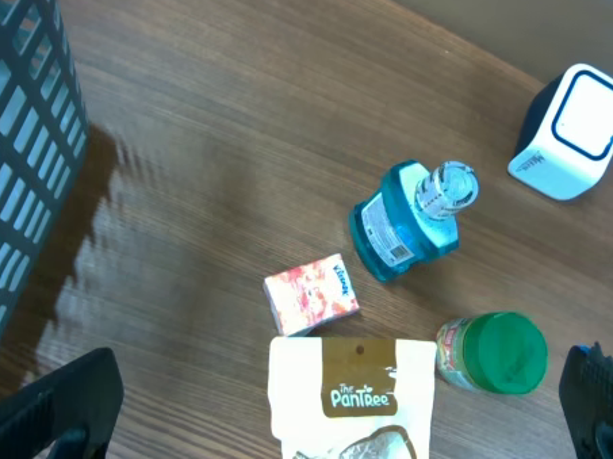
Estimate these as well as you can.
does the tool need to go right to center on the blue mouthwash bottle Yes.
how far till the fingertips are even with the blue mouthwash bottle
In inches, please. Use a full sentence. In the pointing direction, the distance still to close between the jaws and the blue mouthwash bottle is 8.5 in.
